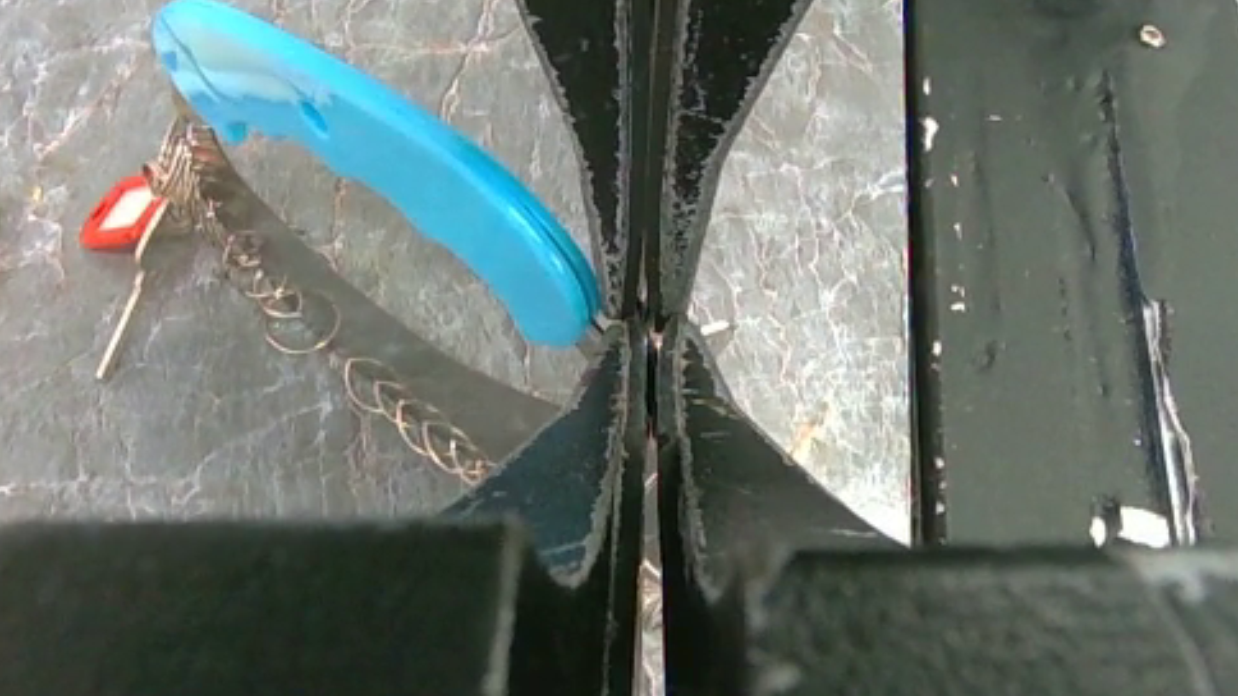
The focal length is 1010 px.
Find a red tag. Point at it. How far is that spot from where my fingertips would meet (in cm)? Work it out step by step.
Where the fingertips would meet: pixel (655, 346), depth: about 14.9 cm
Red tag: pixel (126, 211), depth: about 27.8 cm
Forward = object depth - fingertip depth = 27.8 - 14.9 = 12.9 cm
Right of the fingertips: about -14.9 cm
Down from the fingertips: about -2.1 cm
Straight-line distance = sqrt(forward^2 + right^2 + down^2) = sqrt(12.9^2 + (-14.9)^2 + (-2.1)^2) = 19.8 cm
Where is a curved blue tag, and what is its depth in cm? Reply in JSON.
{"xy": [546, 292], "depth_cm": 14.9}
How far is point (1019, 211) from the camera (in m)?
0.300
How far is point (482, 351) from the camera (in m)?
0.268
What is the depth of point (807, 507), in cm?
8.4
